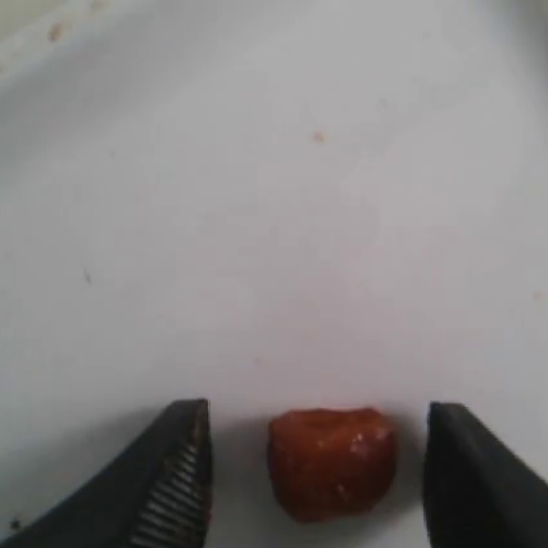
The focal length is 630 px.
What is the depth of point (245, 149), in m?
0.122
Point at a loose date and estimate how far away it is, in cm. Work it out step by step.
Position in the image: (330, 460)
Endpoints: (268, 466), (397, 463)
Span in pixels = √((397 - 268)² + (466 - 463)²) = 129 px
Physical span ≈ 2.4 cm
Distance from the camera = focal length · physical span / span in pixels = 630 · 2.4 / 129 = 11.7 cm
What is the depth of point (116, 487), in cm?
8.4
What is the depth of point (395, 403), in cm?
12.9
